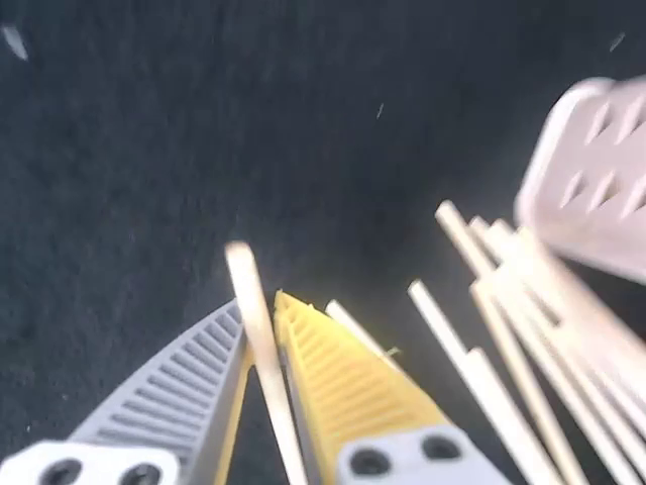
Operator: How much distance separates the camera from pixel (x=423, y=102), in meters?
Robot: The depth is 0.193 m.
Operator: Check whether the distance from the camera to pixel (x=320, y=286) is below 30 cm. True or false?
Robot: True.
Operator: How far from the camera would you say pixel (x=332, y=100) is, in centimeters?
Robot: About 18.9 cm from the camera.
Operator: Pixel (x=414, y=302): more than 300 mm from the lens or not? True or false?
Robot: False.
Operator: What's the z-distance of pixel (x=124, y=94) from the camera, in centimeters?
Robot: 18.1 cm from the camera.
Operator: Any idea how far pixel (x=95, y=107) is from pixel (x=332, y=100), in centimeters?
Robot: Around 9.4 cm.
